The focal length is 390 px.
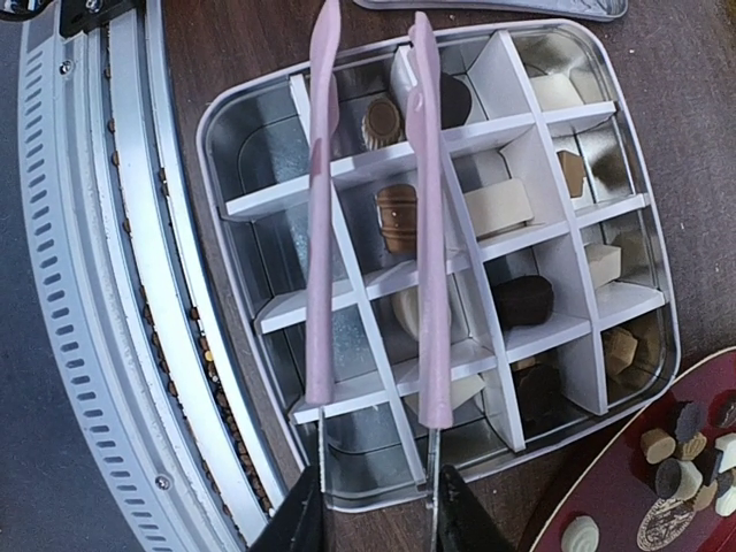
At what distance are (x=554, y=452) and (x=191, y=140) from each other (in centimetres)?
28.0

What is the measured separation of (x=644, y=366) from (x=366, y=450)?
156mm

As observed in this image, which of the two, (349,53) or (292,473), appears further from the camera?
(292,473)

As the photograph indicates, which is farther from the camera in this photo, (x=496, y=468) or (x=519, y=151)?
(x=519, y=151)

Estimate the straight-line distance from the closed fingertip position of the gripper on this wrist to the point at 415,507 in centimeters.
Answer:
14.4

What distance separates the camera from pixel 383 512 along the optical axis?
0.204 metres

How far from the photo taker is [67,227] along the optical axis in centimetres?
18.6

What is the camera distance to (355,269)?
0.475 ft

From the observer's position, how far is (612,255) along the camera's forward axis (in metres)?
0.165

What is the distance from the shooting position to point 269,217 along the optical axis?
0.190 metres

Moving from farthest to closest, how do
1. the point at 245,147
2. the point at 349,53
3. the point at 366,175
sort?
the point at 245,147 > the point at 366,175 > the point at 349,53

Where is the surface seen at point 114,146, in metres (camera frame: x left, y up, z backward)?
(0.155, 0.076, -0.190)

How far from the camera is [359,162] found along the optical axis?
14.3 cm

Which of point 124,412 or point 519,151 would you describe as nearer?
point 519,151

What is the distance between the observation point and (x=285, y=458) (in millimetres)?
201

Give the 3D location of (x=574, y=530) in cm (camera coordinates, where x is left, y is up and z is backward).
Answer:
(-13.5, -17.4, -19.9)

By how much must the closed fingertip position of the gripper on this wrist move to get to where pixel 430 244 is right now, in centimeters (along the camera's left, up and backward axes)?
(-1.2, 6.1, -0.1)

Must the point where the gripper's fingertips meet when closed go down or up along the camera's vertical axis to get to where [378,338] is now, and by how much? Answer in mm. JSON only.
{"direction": "up", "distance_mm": 30}

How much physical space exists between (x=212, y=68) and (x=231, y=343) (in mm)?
155

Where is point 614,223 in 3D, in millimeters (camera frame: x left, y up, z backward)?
(-125, 26, -175)

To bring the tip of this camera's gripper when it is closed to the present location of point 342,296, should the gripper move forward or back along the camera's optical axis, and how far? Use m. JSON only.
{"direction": "forward", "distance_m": 0.053}

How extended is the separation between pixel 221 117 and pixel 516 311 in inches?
5.94

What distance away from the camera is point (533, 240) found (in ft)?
0.480

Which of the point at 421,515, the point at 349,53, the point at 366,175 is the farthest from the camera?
the point at 421,515

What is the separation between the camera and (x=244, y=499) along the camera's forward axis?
0.202 metres

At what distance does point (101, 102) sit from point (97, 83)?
16 mm

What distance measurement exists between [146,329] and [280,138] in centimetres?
13.1
